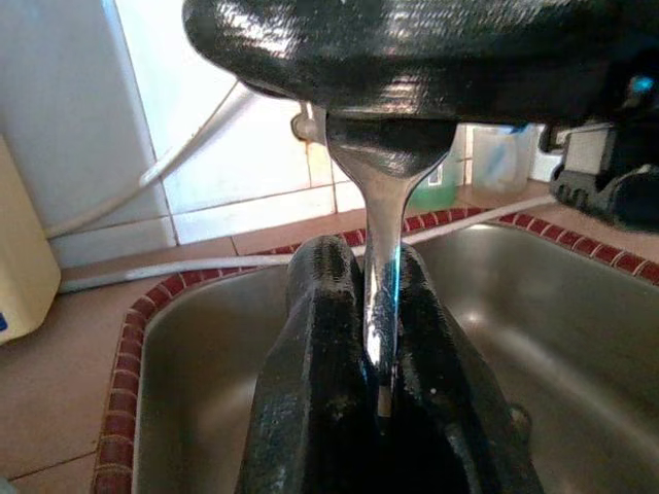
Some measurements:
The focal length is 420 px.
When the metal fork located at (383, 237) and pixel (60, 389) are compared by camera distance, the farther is pixel (60, 389).
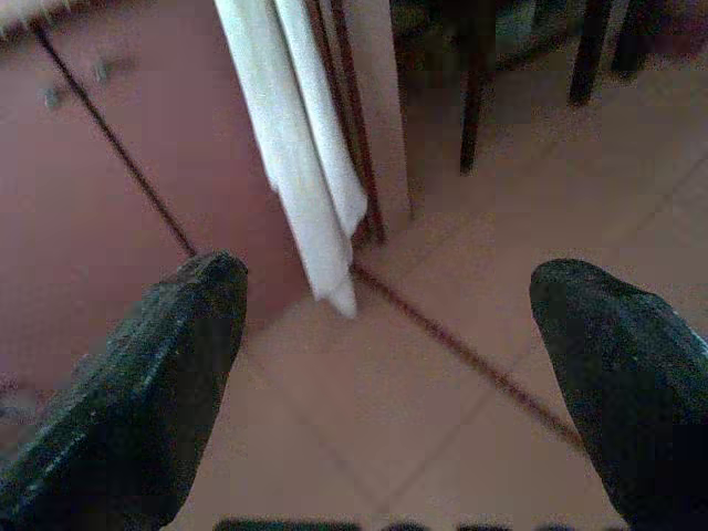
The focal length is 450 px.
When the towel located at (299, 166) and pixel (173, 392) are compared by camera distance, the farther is the towel located at (299, 166).
